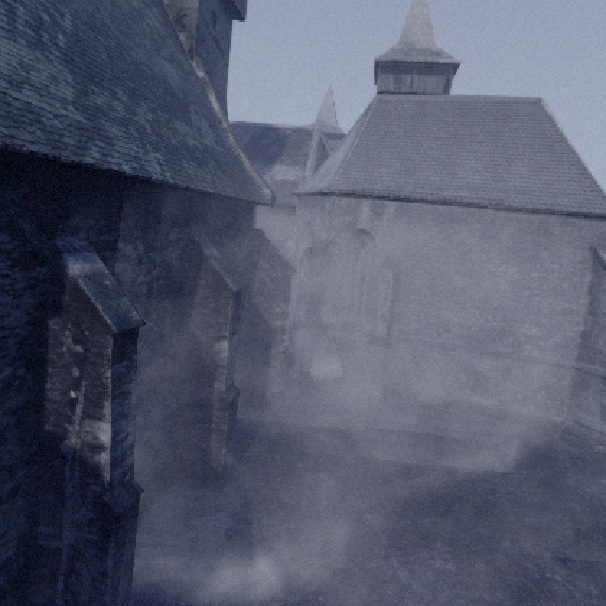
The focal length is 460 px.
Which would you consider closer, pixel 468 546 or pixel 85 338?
pixel 85 338

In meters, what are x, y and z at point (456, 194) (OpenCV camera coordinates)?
(5.60, -4.02, 16.36)

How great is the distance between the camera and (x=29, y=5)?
22.3ft

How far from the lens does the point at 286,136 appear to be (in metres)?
25.7

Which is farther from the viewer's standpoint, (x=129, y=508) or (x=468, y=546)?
(x=468, y=546)

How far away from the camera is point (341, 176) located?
18194 millimetres

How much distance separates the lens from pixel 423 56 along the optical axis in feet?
76.0

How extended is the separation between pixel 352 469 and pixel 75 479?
779 cm

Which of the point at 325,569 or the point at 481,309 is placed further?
the point at 481,309

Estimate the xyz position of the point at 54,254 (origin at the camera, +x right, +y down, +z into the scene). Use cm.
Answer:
(-328, -67, 619)

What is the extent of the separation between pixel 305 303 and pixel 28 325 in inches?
485

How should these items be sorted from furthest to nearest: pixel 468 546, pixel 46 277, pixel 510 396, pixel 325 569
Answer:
pixel 510 396, pixel 468 546, pixel 325 569, pixel 46 277

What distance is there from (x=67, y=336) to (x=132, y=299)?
209 centimetres

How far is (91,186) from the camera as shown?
6.81 metres

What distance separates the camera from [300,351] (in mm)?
18051

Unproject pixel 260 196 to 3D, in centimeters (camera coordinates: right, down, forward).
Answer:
(-128, -326, 1382)

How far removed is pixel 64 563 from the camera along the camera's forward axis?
6904 millimetres

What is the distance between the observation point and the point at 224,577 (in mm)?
8714

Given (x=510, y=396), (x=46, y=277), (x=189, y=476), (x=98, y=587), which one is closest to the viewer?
(x=46, y=277)

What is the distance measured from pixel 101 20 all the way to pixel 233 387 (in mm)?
8303

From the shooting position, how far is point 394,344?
17.7m

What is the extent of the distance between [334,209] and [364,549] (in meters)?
12.0

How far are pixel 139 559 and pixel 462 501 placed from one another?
7.47 meters
